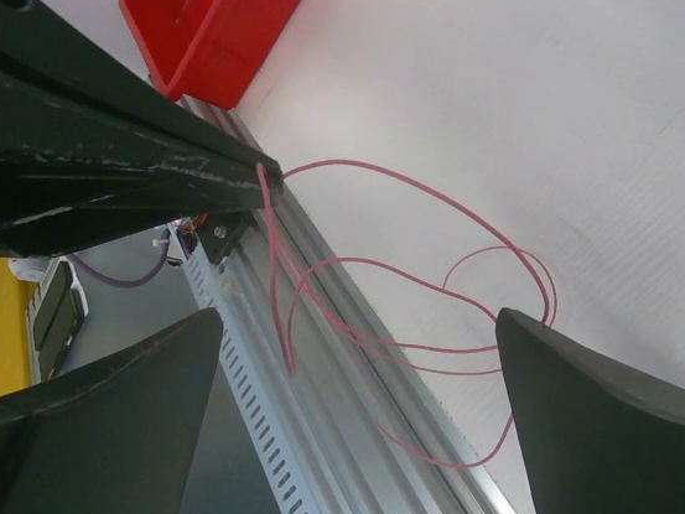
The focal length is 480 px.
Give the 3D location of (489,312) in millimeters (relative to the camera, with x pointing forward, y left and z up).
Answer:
(290, -90, -34)

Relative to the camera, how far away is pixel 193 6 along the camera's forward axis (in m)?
0.689

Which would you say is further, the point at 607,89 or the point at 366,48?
the point at 366,48

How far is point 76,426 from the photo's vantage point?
7.8cm

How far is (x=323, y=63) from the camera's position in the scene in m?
0.459

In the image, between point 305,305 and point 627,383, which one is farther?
point 305,305

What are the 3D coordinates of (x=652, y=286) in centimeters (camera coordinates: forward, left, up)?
(23.3, -15.4, -1.5)

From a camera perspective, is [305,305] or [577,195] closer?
[577,195]

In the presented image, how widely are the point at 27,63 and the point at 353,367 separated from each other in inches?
11.50

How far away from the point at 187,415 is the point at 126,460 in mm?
32

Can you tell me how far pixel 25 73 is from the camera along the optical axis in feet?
0.327

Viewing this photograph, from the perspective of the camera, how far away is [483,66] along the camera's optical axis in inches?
13.05

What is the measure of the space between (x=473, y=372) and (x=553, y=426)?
7.39 inches

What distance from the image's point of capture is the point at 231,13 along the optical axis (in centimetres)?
46.6

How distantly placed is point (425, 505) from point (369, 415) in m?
0.069

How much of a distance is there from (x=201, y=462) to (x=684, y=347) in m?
0.415

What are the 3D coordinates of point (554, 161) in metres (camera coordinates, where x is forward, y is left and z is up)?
(0.282, -0.125, 0.056)

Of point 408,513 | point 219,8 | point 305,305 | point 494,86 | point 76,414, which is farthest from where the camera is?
point 219,8

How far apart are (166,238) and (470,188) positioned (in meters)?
0.413

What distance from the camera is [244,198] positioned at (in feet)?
0.487

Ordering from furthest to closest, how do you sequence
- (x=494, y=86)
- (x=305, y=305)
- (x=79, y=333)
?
(x=79, y=333)
(x=305, y=305)
(x=494, y=86)

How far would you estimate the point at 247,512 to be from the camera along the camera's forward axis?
1.315 ft

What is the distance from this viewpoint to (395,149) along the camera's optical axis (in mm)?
372
